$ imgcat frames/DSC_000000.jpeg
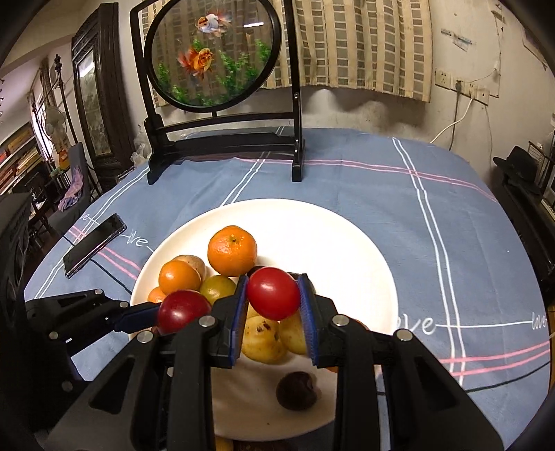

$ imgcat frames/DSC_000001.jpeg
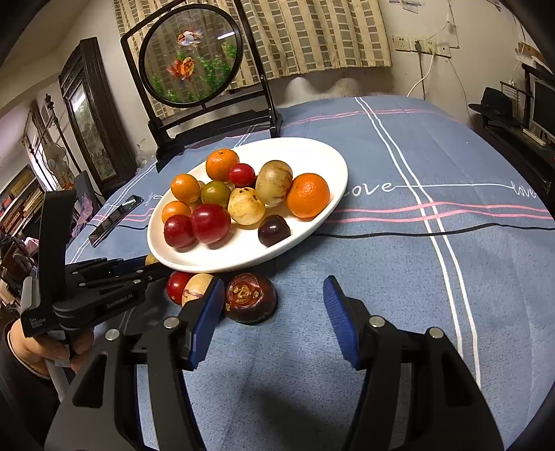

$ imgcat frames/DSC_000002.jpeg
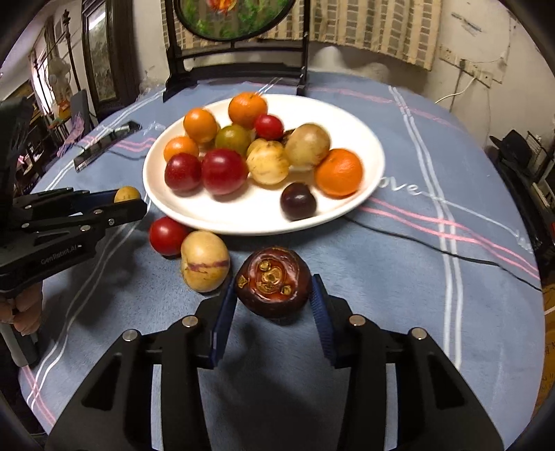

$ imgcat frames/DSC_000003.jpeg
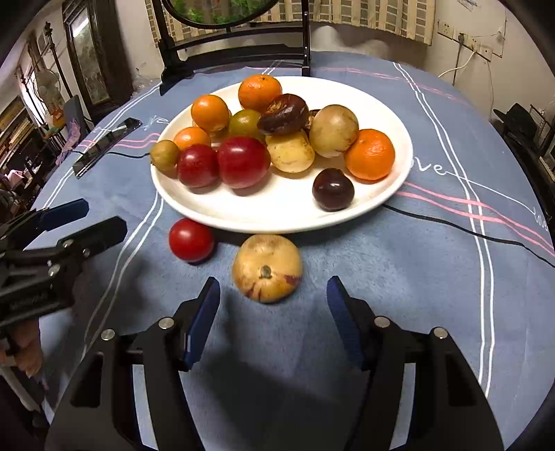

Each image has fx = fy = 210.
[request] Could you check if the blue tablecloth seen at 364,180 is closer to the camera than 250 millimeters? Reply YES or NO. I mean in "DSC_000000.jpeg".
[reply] NO
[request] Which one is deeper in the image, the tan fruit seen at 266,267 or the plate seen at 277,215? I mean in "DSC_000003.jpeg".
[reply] the plate
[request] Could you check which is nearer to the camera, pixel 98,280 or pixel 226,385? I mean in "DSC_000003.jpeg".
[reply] pixel 226,385
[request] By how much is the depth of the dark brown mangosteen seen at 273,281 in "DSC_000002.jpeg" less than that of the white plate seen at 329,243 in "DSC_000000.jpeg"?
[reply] 122 millimeters
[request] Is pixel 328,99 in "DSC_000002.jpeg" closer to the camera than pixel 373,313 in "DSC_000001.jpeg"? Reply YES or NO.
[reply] NO
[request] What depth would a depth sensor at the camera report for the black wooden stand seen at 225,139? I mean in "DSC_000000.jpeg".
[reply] 419 millimeters
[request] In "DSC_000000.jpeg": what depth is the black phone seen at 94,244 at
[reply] 280 millimeters
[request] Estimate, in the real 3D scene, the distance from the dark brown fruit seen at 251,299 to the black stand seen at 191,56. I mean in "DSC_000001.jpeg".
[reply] 553 millimeters
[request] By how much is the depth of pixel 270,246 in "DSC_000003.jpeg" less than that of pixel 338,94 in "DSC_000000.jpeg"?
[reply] 686 millimeters
